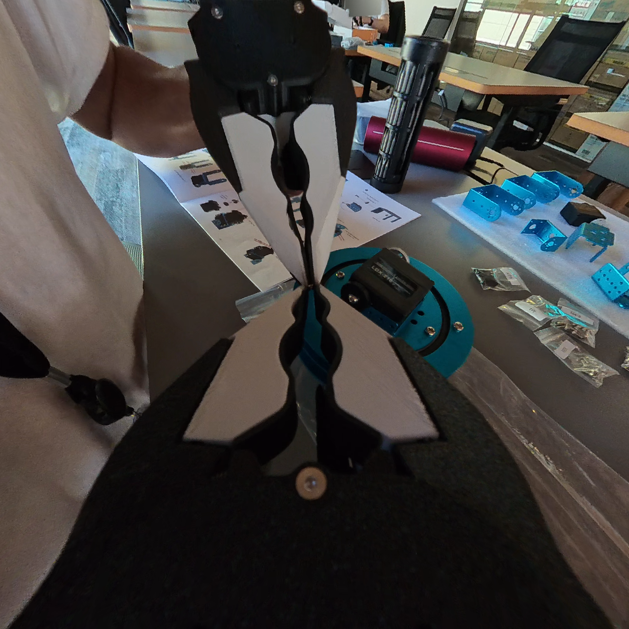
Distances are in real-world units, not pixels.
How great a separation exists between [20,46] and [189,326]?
20.8cm

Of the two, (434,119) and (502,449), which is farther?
(434,119)

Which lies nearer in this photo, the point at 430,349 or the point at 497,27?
the point at 430,349

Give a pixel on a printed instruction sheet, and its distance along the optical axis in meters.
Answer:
(371, 211), 0.402 meters

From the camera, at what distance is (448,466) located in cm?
5.8

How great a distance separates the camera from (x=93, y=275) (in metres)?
0.195

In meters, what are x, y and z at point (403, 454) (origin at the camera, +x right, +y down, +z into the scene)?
(0.020, 0.032, 0.060)

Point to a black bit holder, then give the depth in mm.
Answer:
(405, 112), 365 mm

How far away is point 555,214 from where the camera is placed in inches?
17.08

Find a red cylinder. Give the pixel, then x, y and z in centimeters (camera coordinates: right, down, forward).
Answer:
(439,149), at (23.5, -31.2, 49.9)

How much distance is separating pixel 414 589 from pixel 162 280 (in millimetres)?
305

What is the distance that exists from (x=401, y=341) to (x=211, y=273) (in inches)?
9.78

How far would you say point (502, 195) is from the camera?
0.422 meters

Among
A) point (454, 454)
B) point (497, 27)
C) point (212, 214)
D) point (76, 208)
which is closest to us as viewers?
point (454, 454)

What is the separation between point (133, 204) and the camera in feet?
5.745

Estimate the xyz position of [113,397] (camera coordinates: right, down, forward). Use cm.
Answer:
(-13.6, 5.6, 17.8)

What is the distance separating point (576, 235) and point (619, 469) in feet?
1.007

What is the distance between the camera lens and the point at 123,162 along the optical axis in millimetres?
2115

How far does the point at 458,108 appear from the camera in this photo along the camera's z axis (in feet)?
4.450

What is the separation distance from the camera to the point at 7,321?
0.128 meters
